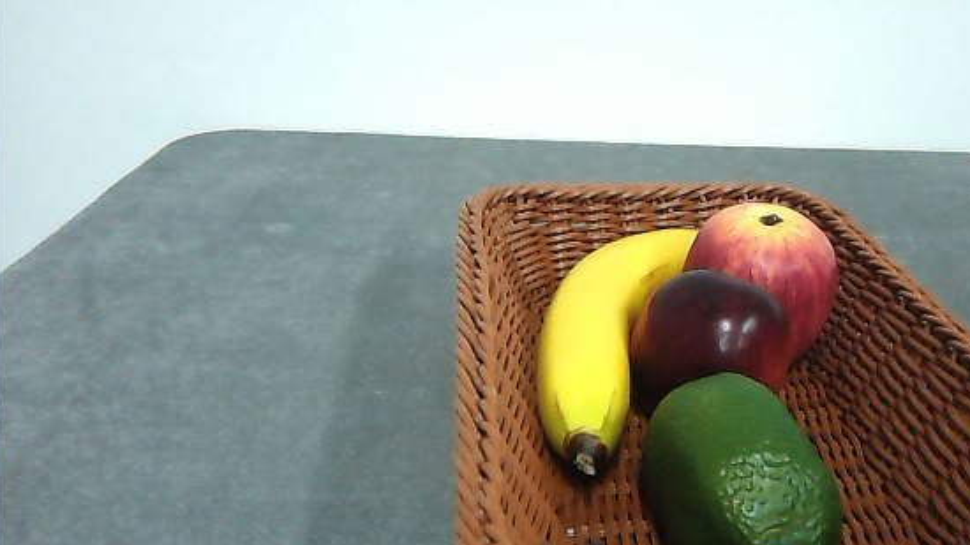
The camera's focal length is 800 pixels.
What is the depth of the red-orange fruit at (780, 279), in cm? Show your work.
Physical size: about 7.0 cm
Opposite edges: (719, 211), (822, 325)
Apparent size = sqrt((822 - 719)^2 + (325 - 211)^2) = 154 px
Distance from the camera = focal length * physical size / apparent size = 800 * 7.0 / 154 = 36.4 cm
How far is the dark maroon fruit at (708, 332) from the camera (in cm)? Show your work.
Physical size: about 6.1 cm
Opposite edges: (634, 348), (786, 316)
Apparent size = sqrt((786 - 634)^2 + (348 - 316)^2) = 155 px
Distance from the camera = focal length * physical size / apparent size = 800 * 6.1 / 155 = 31.5 cm
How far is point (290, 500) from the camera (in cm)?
31.1
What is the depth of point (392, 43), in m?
0.68
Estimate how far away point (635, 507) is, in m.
0.30
